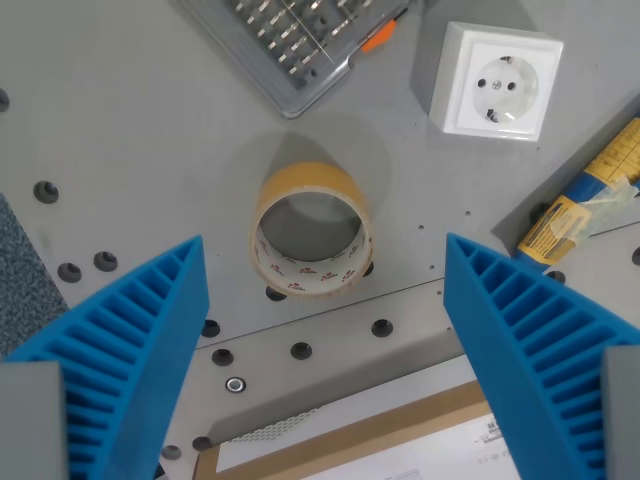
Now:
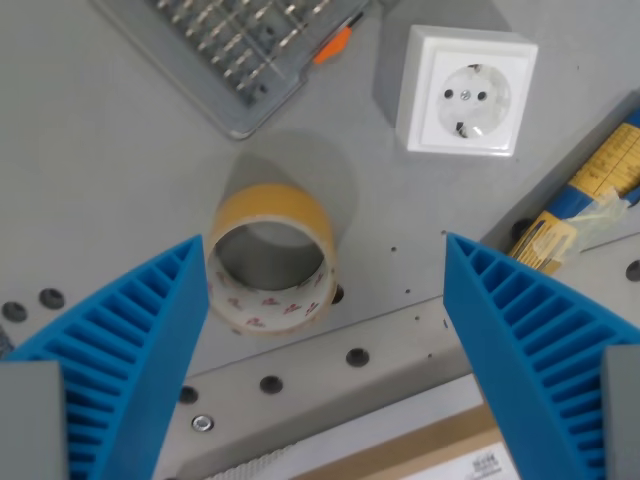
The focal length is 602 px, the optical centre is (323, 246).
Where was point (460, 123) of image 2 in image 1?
[491, 110]
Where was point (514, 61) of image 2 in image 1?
[542, 55]
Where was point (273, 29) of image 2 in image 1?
[326, 19]
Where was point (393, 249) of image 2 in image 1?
[420, 227]
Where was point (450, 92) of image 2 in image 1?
[483, 81]
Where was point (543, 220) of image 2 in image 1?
[560, 203]
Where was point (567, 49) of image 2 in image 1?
[588, 48]
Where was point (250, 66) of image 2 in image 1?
[303, 52]
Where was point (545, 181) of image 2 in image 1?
[563, 168]
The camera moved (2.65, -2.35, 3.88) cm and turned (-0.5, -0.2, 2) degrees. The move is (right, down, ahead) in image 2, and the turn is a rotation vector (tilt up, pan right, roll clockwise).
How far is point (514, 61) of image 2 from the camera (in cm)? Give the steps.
Match in image 1: (542, 55)
Lens distortion: small
Without the rotation = (542, 55) rotated by (0.5, 0.2, -2) degrees = (538, 41)
Shift in x = 538 - 514 = 24 px
Pixels from centre = 538 - 323 = 215 px
Depth = (focal length * move right - pixels from centre * move ahead) / shift = (602 * 2.65 - 215 * 3.88) / 24 = (1595.3 - 834.2) / 24 = 761.1 / 24 = 31.7 cm
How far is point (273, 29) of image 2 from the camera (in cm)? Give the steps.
Match in image 1: (326, 19)
Lens distortion: small
Without the rotation = (326, 19) rotated by (0.5, 0.2, -2) degrees = (320, 13)
Shift in x = 320 - 273 = 47 px
Pixels from centre = 320 - 323 = -3 px
Depth = (focal length * move right - pixels from centre * move ahead) / shift = (602 * 2.65 - (-3) * 3.88) / 47 = (1595.3 - (-11.64)) / 47 = 1606.94 / 47 = 34.2 cm
